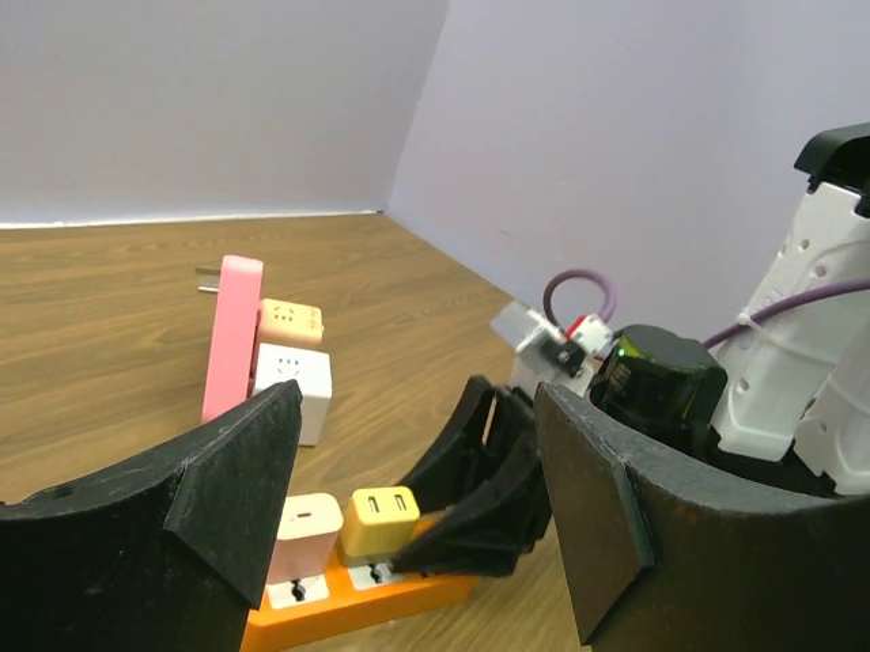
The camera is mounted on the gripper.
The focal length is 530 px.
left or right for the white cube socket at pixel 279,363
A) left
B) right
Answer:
A
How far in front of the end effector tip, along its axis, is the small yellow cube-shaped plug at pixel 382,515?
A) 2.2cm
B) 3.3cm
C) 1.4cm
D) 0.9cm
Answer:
B
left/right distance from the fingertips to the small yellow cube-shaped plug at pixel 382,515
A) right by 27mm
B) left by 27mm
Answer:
B
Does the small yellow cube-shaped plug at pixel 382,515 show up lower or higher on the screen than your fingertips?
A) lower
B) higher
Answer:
A
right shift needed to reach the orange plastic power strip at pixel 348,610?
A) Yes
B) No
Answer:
B
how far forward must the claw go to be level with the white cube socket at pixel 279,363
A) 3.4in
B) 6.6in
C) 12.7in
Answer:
B
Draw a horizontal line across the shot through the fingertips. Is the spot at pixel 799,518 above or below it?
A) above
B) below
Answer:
B
